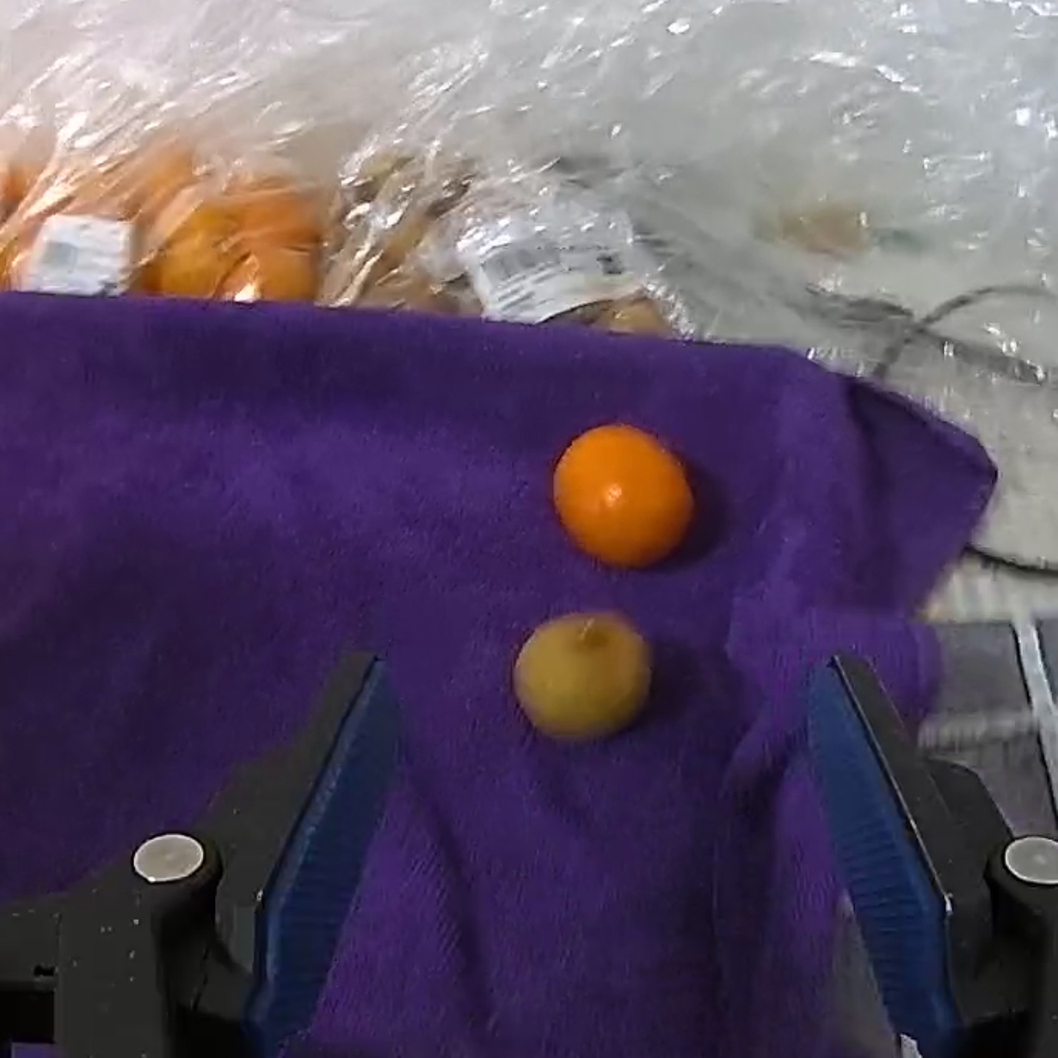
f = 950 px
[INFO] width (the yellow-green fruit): 1 inch
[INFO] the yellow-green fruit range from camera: 7 inches
